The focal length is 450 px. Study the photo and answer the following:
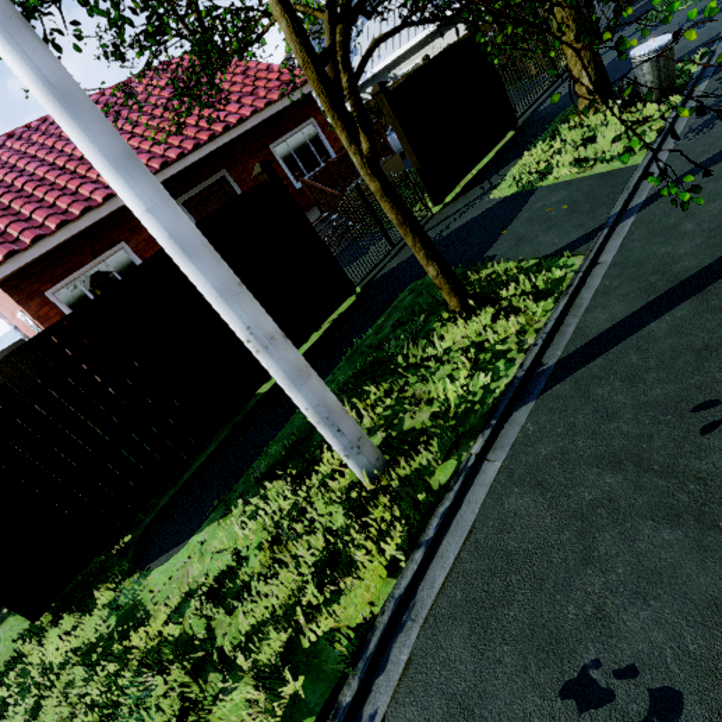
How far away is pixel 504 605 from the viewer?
2.71 metres

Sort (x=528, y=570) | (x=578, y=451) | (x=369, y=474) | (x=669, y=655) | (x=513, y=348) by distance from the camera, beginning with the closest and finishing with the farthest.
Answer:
(x=669, y=655) → (x=528, y=570) → (x=578, y=451) → (x=369, y=474) → (x=513, y=348)

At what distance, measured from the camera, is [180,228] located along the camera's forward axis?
292cm

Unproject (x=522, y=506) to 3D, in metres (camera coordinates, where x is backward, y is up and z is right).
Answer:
(-3.14, -1.03, 1.16)

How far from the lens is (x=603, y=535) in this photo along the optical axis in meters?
2.66

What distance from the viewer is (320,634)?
3.31 meters

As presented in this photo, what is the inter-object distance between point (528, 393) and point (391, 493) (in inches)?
59.5

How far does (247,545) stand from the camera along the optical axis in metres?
4.42

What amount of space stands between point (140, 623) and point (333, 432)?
285cm

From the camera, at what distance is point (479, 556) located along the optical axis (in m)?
3.06

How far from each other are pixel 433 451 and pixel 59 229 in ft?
31.5

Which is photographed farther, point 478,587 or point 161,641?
point 161,641

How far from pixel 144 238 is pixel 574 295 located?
33.4 feet

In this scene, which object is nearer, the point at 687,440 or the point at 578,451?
the point at 687,440

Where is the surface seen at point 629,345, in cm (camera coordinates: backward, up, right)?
(-368, 13, 230)

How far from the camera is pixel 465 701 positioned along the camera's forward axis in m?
2.46

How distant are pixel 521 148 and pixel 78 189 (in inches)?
394

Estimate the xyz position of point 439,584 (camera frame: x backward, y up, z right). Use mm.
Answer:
(-3089, -1527, 547)

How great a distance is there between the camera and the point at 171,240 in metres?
2.93

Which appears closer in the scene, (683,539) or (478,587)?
(683,539)

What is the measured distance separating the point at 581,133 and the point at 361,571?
854 centimetres

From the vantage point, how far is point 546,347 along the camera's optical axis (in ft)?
14.1

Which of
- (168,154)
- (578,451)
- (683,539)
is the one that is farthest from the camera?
(168,154)
